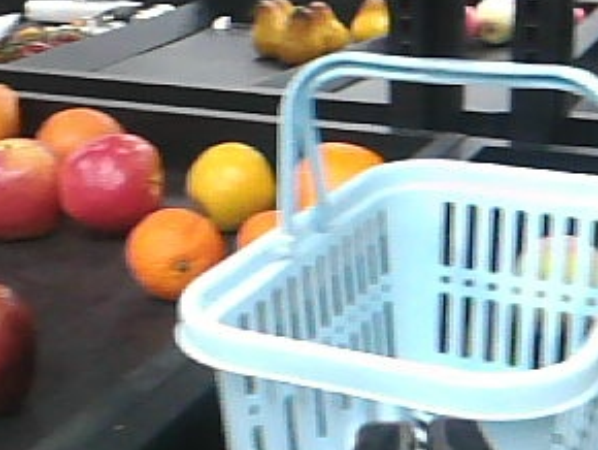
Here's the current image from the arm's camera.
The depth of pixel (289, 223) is 0.561 m.
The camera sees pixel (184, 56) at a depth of 1.779 m.
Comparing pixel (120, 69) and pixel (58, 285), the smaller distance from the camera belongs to pixel (58, 285).
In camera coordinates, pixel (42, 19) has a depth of 1.987 m.
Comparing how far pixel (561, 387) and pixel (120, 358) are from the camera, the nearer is pixel (561, 387).
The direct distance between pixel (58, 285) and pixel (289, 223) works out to 0.395 m.
